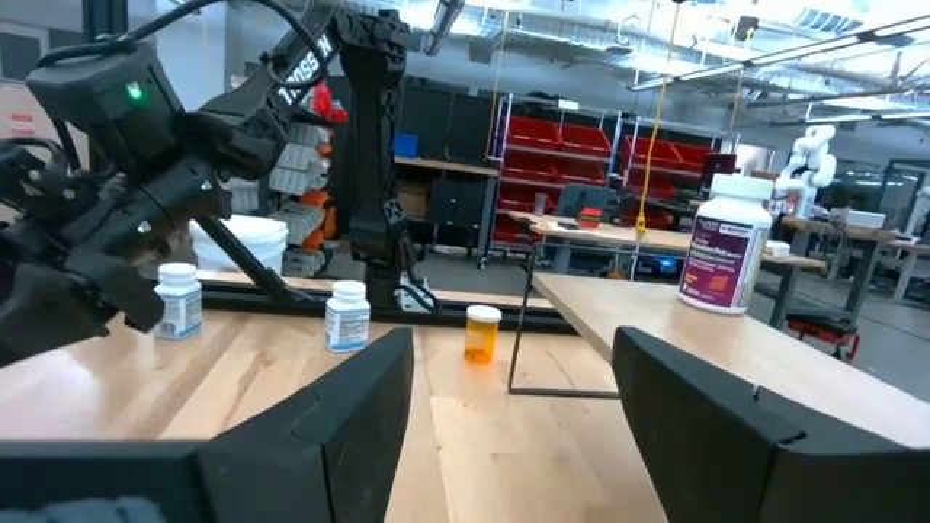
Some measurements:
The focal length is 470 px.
With the gripper not moving, is it right or left that the white cap at pixel (734, 186) must go in the image to align with it? -> Left.
The spot occupied by the white bottle at pixel (731, 218) is where the white cap at pixel (734, 186) needs to end up; what move in the camera's left/right, up/down and forward/back directions gets it there? -> 0.5 centimeters left, then 3.0 centimeters down, then 0.4 centimeters back.
